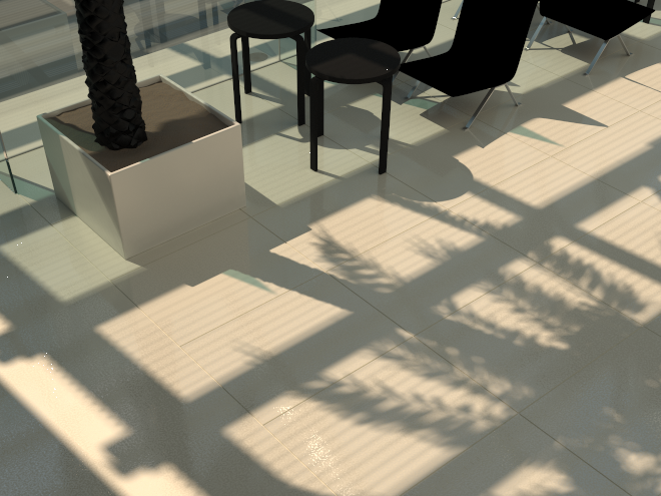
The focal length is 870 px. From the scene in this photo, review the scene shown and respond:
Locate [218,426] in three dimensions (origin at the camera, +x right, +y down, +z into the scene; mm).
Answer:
(-604, 960, 4625)

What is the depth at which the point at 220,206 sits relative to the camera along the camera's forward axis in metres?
6.18

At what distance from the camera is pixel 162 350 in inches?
201

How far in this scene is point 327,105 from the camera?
758 cm

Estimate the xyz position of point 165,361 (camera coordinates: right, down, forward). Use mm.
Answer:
(-963, 660, 5039)

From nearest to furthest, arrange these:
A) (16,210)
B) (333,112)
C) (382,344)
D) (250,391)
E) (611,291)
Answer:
(250,391)
(382,344)
(611,291)
(16,210)
(333,112)

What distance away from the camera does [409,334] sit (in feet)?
17.2

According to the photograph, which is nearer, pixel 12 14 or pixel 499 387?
pixel 499 387

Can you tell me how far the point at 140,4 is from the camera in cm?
707

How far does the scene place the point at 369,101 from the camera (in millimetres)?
7647

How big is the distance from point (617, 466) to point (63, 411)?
297 centimetres

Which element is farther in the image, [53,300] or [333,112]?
[333,112]

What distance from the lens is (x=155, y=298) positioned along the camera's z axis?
5506 millimetres

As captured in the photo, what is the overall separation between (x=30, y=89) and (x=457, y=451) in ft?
14.2

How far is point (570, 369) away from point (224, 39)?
4.33 m

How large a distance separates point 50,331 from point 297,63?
9.73ft

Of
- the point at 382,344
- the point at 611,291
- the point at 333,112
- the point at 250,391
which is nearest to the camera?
the point at 250,391

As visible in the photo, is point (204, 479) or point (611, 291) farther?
point (611, 291)

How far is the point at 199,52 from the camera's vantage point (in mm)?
7637

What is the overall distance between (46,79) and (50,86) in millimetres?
65

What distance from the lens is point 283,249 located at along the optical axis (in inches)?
234

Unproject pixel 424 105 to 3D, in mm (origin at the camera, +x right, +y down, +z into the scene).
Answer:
(783, -1176, 7593)

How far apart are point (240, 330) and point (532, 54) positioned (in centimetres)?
454
